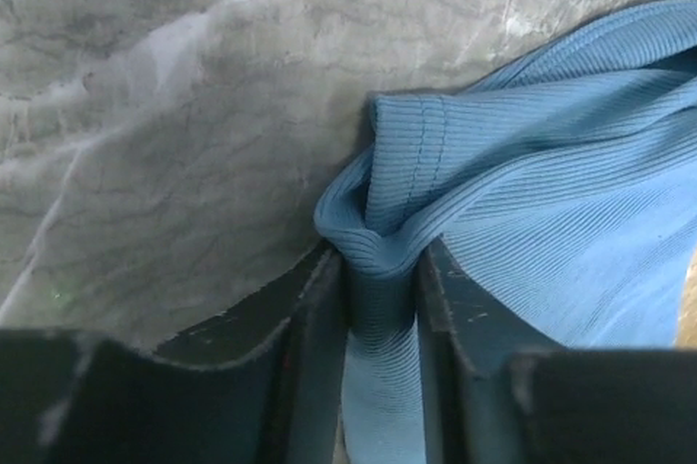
L/R offset from the jaws to the cloth near (568,176) (centimeters; use signs: + is left) ... -6
the cloth near (568,176) along-axis offset from the gripper tips (centimeters) ... 3
